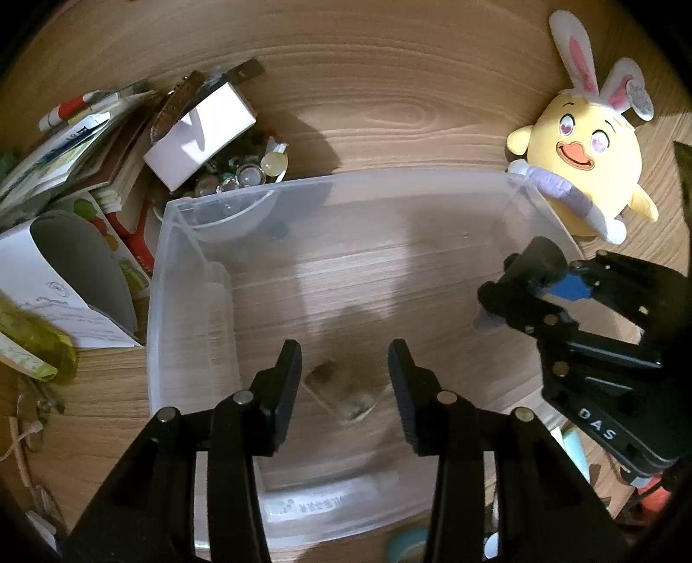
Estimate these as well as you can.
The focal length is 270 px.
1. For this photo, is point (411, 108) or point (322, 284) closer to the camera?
point (322, 284)
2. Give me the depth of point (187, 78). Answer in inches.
4.2
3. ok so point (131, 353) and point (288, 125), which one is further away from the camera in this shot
point (288, 125)
